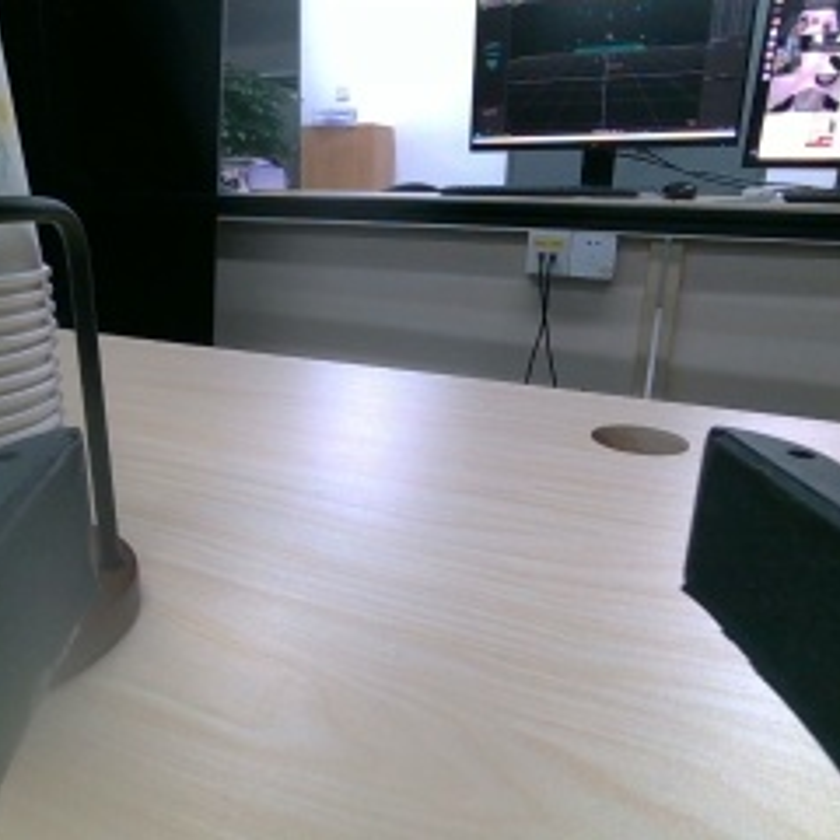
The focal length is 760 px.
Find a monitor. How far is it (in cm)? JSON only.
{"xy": [607, 75], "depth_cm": 164.5}
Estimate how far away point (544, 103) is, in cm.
171.6
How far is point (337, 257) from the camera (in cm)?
167.9
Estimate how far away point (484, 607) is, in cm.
25.0
